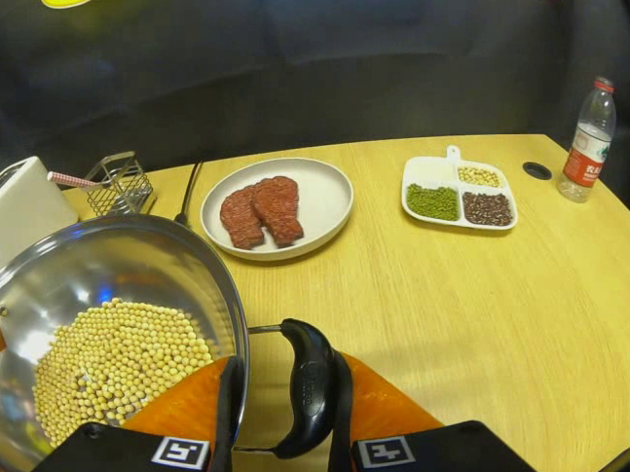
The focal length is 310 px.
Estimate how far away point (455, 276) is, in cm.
29.5
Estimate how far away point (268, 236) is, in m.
0.398
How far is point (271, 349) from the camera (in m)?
0.268
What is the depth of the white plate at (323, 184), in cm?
41.8
